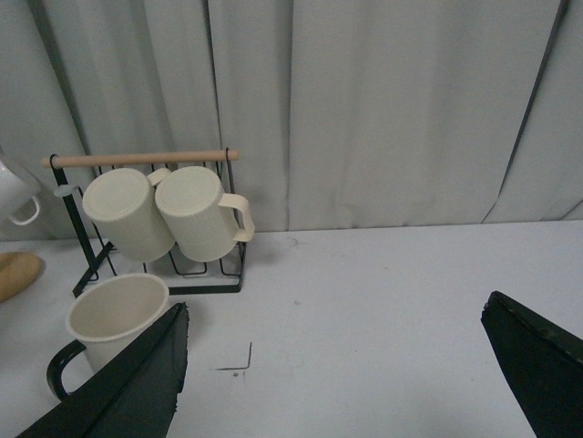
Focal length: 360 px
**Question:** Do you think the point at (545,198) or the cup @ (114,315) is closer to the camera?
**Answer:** cup @ (114,315)

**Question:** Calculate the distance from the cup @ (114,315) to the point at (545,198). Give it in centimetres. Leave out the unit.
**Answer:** 66

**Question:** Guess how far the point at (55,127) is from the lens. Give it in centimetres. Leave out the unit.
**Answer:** 49

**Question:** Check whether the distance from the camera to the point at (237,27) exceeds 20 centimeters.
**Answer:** yes

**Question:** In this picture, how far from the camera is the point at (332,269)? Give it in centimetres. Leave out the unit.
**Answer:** 53

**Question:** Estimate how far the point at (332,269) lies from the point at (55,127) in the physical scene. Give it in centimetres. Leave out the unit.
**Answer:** 43

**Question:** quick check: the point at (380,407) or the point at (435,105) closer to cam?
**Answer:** point at (380,407)

